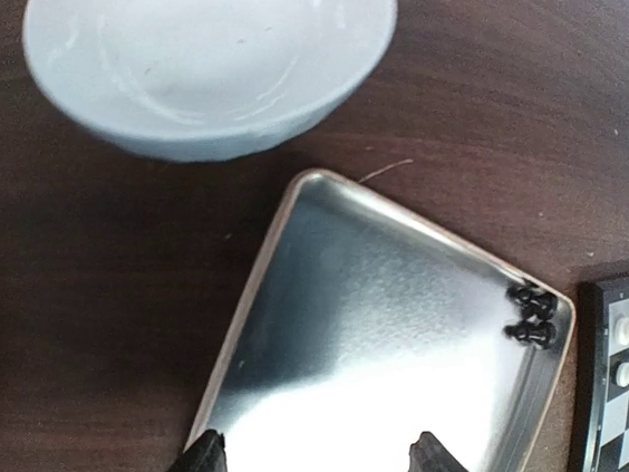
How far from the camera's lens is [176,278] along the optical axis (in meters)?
0.144

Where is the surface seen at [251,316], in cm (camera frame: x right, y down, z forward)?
(-2.6, 3.2, 14.8)

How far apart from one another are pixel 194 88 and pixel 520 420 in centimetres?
23.7

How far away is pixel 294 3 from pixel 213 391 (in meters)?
0.164

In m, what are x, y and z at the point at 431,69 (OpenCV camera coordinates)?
(0.063, -0.091, 0.185)

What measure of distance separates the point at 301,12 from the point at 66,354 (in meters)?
0.173

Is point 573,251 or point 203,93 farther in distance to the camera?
point 573,251

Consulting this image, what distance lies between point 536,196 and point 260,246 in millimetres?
157

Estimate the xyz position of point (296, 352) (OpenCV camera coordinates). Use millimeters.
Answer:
(-8, 48, 151)

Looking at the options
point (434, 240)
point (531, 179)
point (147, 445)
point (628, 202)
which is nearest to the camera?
point (147, 445)

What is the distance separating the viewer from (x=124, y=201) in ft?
0.470

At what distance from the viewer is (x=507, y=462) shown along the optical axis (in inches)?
6.62

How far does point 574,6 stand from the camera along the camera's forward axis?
23.6cm

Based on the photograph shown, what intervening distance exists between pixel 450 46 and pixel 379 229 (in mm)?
121

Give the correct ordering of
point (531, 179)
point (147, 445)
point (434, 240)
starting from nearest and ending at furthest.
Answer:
point (147, 445), point (434, 240), point (531, 179)

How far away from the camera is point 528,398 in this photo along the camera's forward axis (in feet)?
0.573

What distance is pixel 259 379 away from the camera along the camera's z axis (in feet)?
0.478

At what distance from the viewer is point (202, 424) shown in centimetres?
13.8

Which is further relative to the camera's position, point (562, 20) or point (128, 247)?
point (562, 20)

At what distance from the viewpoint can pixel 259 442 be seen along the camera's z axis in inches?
5.60

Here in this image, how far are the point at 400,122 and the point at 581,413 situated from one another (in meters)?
0.207

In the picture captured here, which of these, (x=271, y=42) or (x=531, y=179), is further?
(x=531, y=179)

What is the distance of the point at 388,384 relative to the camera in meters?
0.157
